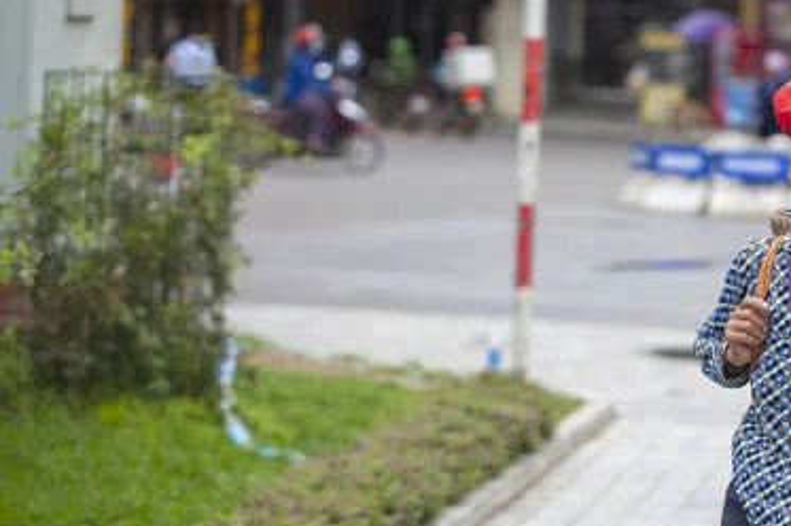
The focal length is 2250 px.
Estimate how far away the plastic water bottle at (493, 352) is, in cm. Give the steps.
Endpoints: (495, 332), (493, 371)
Real size: about 19.1 cm
Apparent size = sqrt((495 - 493)^2 + (371 - 332)^2) = 39 px
Depth = focal length * real size / apparent size = 2250 * 19.1 / 39 = 1101.9 cm
